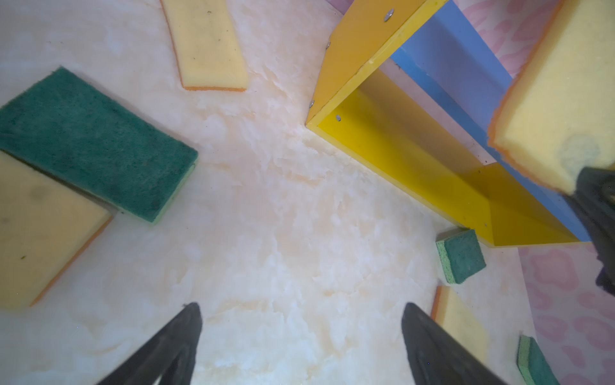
Question: left or right of the jaws: the pale yellow sponge at x=208, y=51
Answer: left

Question: How far forward along the tool axis does the pale yellow sponge at x=208, y=51 sit relative to the gripper's fingertips? In centimeters, please. Digits only.
Answer: 21.3

Question: Using the camera on my hand, how far up or down is the pale yellow sponge at x=208, y=51 from where I point? In centimeters, please.
Answer: up 11.1

